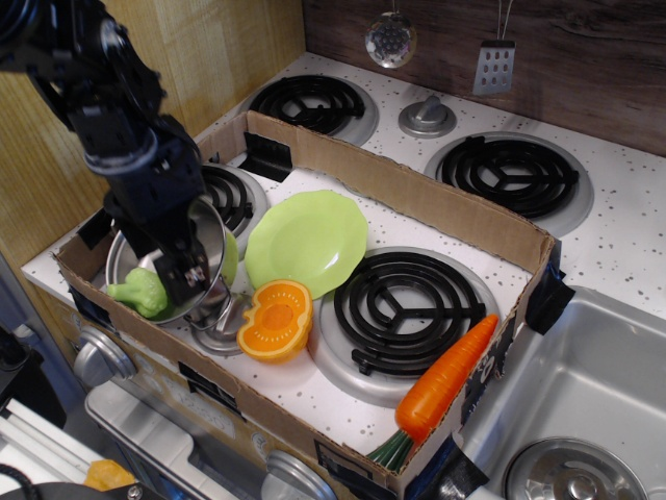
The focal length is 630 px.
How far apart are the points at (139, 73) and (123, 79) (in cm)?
2.2
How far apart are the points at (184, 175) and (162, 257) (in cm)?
4.9
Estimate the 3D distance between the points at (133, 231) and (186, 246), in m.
0.086
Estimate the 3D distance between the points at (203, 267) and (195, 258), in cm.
1.1
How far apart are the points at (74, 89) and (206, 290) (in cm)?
14.7
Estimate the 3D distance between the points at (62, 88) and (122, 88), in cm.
3.3
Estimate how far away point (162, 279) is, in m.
0.374
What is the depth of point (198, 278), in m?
0.371
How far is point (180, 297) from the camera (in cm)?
39.0
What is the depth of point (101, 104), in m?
0.311
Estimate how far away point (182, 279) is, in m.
0.377
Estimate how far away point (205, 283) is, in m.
0.403
